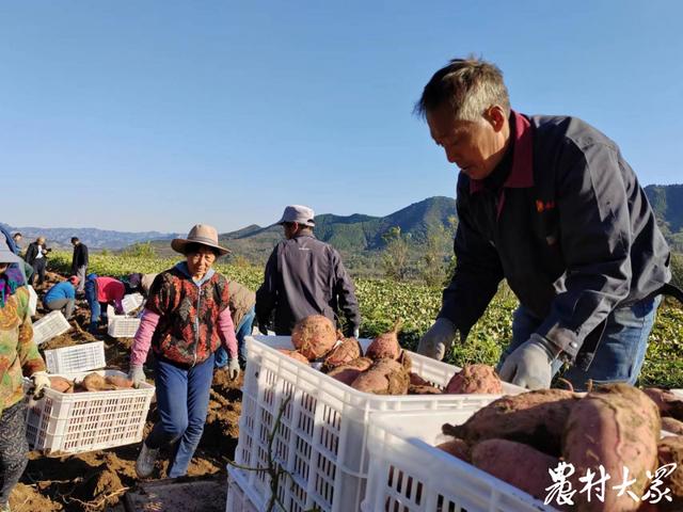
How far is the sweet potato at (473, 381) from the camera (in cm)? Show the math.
Endpoints: (443, 389), (502, 389)
Physical size ~ 17.2 cm
Size in pixels = 502 - 443 = 59 px
Focal length ~ 560 px
Depth = focal length * physical size / size in pixels = 560 * 17.2 / 59 = 163.3 cm
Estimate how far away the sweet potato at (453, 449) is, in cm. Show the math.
Endpoints: (437, 445), (470, 461)
Physical size ~ 8.8 cm
Size in pixels = sqrt((470 - 437)**2 + (461 - 445)**2) = 37 px
Depth = focal length * physical size / size in pixels = 560 * 8.8 / 37 = 133.2 cm
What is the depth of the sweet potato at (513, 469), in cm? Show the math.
Endpoints: (474, 446), (551, 482)
Physical size ~ 16.5 cm
Size in pixels = sqrt((551 - 474)**2 + (482 - 446)**2) = 85 px
Depth = focal length * physical size / size in pixels = 560 * 16.5 / 85 = 108.7 cm
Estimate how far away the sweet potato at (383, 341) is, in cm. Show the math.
Endpoints: (396, 320), (396, 359)
Physical size ~ 15.0 cm
Size in pixels = 359 - 320 = 39 px
Depth = focal length * physical size / size in pixels = 560 * 15.0 / 39 = 215.4 cm
